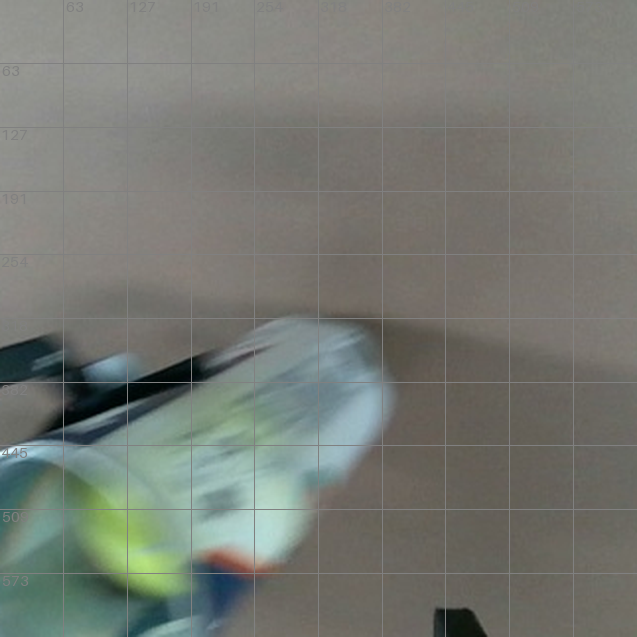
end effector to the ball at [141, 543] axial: 5cm
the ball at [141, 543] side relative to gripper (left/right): Left
